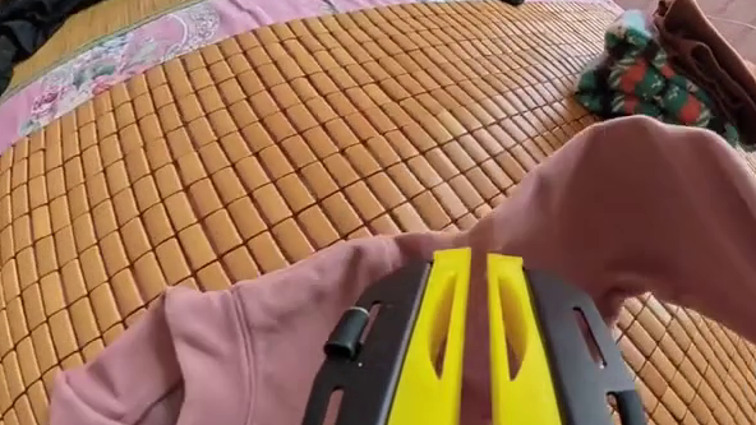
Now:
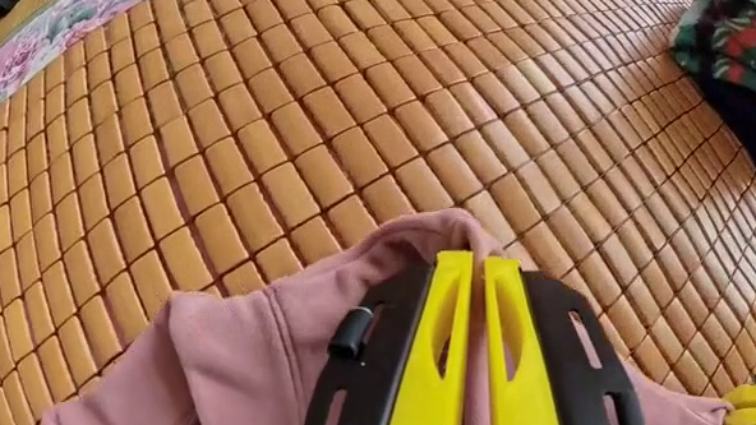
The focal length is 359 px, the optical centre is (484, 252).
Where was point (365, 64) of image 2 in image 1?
[325, 120]
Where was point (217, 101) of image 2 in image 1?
[220, 143]
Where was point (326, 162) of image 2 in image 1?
[296, 186]
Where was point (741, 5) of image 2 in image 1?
[625, 48]
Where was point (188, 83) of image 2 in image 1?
[197, 130]
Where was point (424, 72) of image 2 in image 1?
[366, 125]
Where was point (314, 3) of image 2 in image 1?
[287, 75]
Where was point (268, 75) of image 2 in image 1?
[256, 127]
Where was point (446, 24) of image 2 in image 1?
[384, 89]
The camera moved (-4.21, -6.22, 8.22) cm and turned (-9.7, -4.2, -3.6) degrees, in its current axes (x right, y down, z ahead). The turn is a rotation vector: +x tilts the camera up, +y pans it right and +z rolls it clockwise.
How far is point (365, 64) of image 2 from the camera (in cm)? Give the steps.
Same point in image 1: (325, 120)
Lens distortion: too large to triangulate
Depth by eye ≈ 23.3 cm
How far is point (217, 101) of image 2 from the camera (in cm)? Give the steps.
Same point in image 1: (220, 143)
Lens distortion: too large to triangulate
Depth by eye ≈ 18.9 cm
